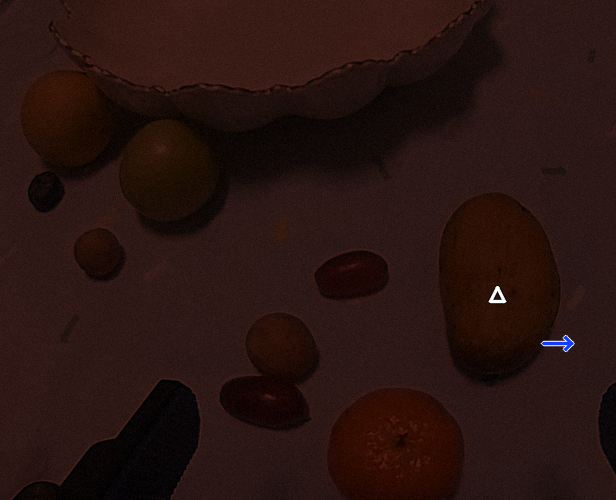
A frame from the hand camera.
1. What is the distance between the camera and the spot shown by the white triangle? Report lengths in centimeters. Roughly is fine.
Estimated at 19 cm.
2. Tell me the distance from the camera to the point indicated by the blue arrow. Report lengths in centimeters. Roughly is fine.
20 cm or so.
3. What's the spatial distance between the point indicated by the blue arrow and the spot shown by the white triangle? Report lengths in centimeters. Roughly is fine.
Roughly 5 cm in a straight line.
